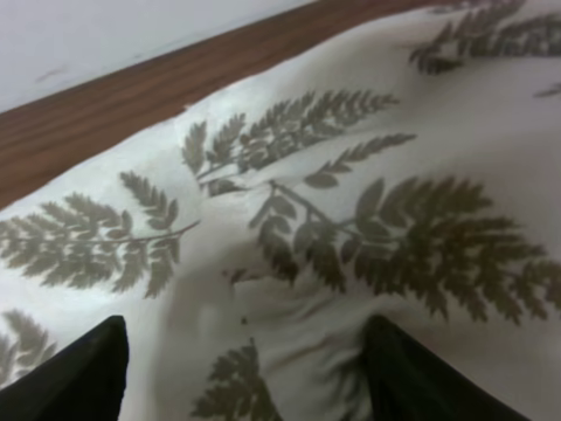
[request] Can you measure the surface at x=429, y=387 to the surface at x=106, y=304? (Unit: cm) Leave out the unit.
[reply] 9.6
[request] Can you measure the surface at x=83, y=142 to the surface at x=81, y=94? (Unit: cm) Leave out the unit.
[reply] 3.1
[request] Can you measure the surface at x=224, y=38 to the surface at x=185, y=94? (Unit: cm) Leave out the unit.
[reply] 3.2
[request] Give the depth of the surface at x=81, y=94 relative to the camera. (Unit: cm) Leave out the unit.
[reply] 16.8
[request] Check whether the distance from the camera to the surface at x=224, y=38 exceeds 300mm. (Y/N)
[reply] N
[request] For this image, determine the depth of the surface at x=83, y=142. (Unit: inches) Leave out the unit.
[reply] 6.0
